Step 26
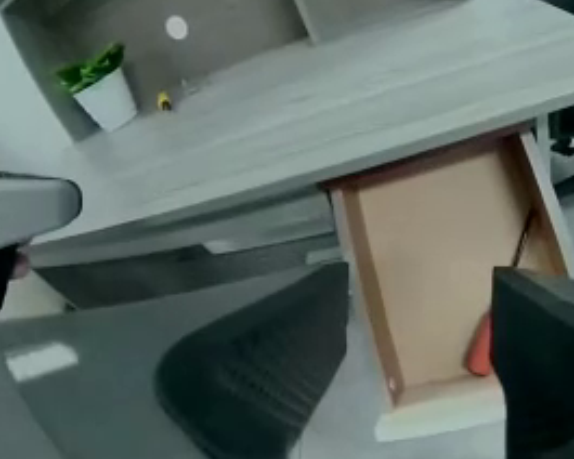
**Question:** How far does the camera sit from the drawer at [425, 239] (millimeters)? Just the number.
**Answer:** 327

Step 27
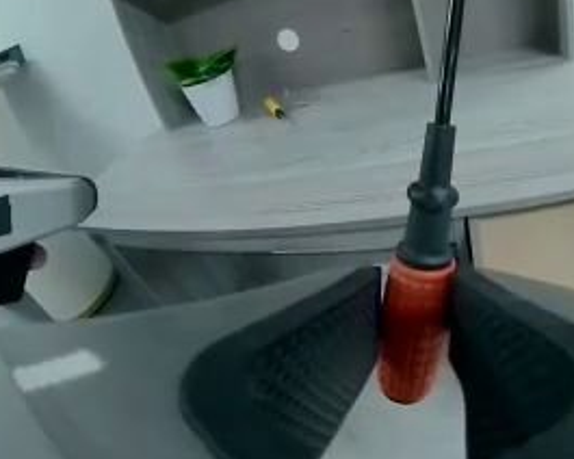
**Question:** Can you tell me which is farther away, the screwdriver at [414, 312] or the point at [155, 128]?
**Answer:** point at [155, 128]

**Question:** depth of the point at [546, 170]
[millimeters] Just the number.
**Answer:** 242

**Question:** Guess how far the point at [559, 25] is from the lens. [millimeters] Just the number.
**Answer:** 347

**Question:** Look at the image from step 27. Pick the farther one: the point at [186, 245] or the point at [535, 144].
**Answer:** point at [186, 245]

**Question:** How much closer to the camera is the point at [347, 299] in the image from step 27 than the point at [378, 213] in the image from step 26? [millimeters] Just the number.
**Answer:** 250

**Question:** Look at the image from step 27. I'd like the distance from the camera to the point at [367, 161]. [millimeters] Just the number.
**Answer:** 390

